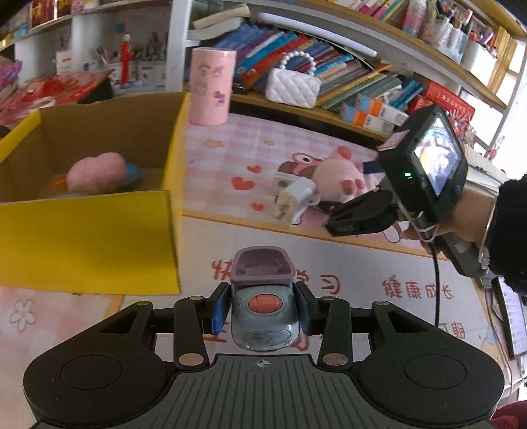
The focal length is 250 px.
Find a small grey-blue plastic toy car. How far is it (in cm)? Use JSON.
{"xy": [264, 310], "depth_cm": 11.5}
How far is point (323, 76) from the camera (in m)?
0.539
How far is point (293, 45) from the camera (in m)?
0.496
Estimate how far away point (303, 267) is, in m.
0.266
